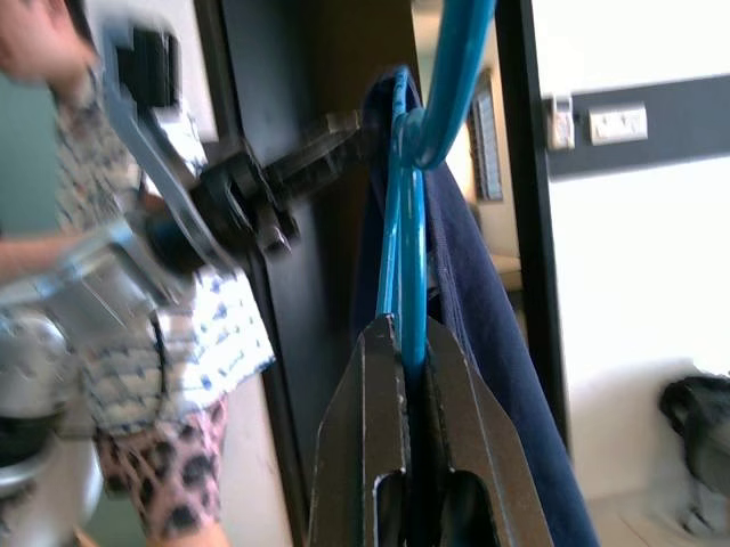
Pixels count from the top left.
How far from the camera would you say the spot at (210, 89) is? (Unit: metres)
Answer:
Looks like 1.067 metres.
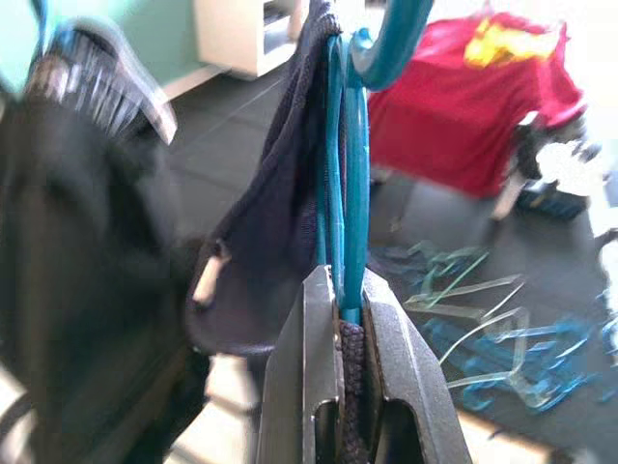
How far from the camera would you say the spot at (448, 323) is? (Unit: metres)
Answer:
Looks like 1.000 metres.
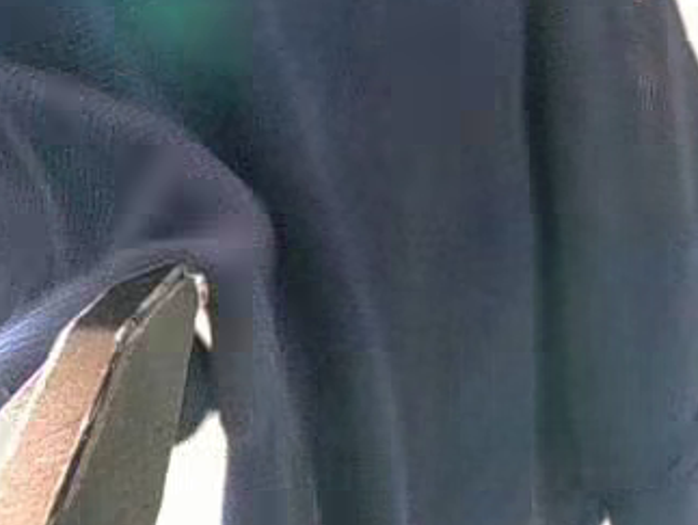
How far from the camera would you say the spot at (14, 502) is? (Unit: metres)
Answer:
Looks like 0.070 metres.
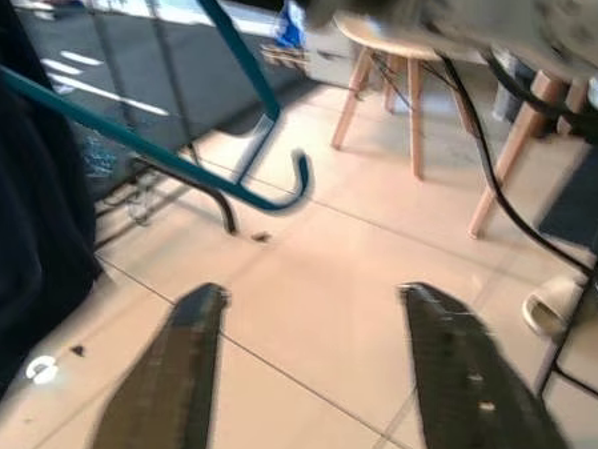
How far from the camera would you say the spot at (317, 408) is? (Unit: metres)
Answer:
Looks like 1.017 metres.
